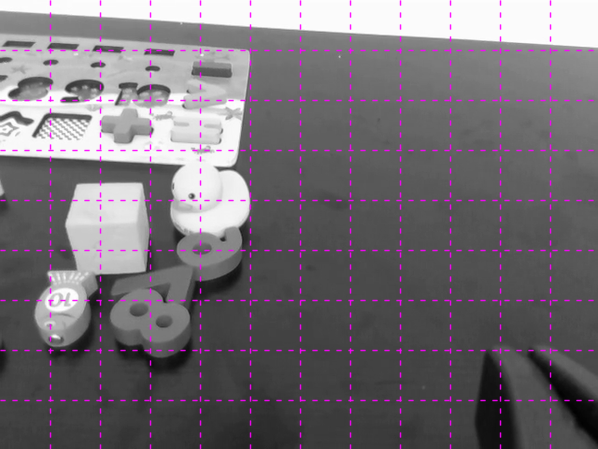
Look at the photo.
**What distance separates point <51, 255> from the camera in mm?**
317 millimetres

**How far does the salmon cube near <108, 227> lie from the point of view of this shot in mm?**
290 millimetres

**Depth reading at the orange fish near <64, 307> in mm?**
274 millimetres

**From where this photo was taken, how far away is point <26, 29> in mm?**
552 millimetres

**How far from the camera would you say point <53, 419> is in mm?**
240 millimetres

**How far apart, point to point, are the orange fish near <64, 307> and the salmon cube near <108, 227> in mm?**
44 millimetres

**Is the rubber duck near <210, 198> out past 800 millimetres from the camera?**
No

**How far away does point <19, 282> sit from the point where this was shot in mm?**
300 millimetres

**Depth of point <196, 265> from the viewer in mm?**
301 millimetres

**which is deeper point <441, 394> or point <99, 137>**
Point <99, 137>

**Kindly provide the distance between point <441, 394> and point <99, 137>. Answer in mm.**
293 millimetres

